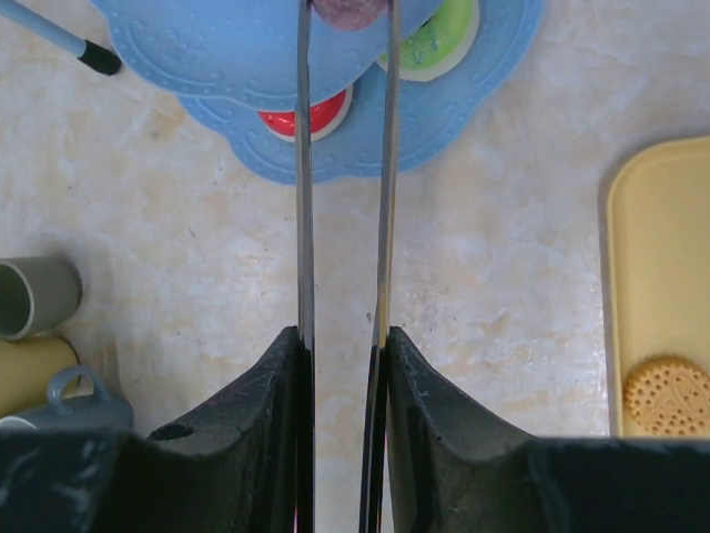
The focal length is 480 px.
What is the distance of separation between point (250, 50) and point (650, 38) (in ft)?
0.745

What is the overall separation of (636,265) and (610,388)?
7.9 cm

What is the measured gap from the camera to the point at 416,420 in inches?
3.15

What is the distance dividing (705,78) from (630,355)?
0.166 meters

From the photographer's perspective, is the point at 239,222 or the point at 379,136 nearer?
the point at 379,136

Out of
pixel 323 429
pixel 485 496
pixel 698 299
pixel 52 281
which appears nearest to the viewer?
pixel 485 496

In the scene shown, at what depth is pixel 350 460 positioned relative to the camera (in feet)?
1.184

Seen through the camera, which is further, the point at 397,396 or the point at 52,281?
the point at 52,281

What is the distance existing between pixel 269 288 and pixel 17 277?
22.8cm

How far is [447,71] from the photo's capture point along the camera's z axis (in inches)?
11.96

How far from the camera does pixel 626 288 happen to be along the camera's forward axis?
0.946 feet

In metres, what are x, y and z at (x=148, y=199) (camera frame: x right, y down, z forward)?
(-0.168, -0.055, 0.391)

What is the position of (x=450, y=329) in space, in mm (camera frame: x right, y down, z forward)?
(66, 43, 327)

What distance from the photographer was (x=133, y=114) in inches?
15.23

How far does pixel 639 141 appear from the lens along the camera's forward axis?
28.0 centimetres

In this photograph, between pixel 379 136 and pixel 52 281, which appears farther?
pixel 52 281

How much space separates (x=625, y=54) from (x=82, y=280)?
0.445m

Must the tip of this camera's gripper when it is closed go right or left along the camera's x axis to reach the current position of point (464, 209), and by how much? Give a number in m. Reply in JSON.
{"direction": "right", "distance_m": 0.074}

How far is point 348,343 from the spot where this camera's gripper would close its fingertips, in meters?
0.205

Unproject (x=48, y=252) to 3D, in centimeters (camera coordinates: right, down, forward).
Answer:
(-27.6, -1.2, 43.0)

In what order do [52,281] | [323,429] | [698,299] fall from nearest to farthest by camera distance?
[698,299], [323,429], [52,281]

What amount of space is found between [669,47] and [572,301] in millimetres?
157

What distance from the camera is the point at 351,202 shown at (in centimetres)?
33.9

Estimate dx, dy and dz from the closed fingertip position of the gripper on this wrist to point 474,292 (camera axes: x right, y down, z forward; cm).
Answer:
(8.2, -0.4, 17.1)

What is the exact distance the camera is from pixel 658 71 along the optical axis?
0.274 metres

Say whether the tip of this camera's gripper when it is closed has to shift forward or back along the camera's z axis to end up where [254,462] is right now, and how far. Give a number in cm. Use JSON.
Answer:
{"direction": "back", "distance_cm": 8.6}

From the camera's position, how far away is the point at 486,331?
1.049ft
